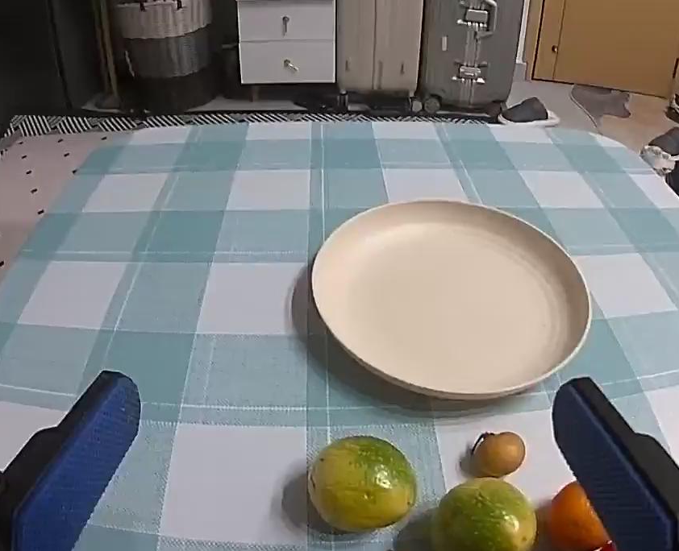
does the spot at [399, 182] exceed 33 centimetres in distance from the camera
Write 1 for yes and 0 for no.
1
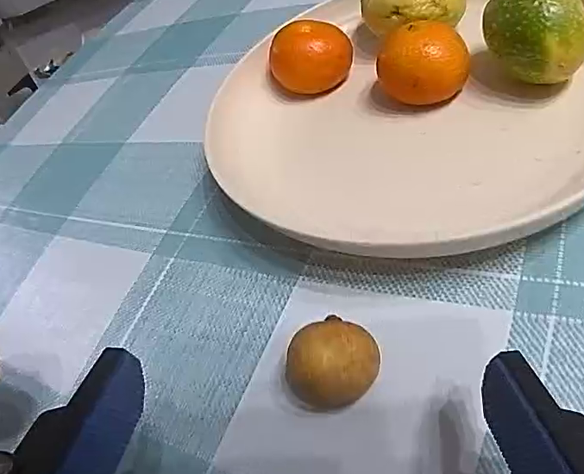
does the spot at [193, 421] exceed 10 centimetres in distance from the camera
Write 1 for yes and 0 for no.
1
